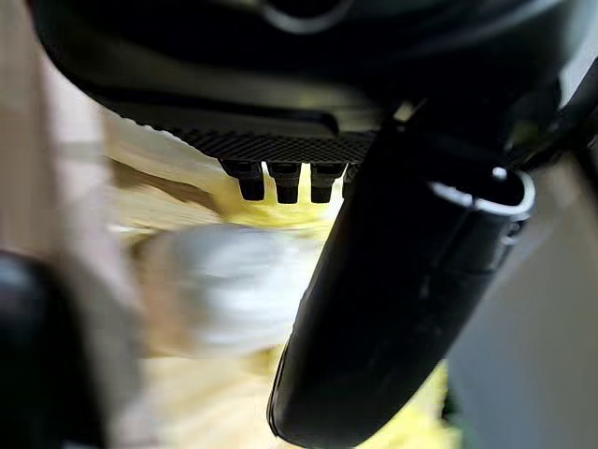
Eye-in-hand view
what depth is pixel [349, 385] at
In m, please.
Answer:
0.063 meters
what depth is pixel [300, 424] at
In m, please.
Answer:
0.072 meters
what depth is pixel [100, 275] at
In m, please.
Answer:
0.098 meters
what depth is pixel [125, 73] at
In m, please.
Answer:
0.047 meters
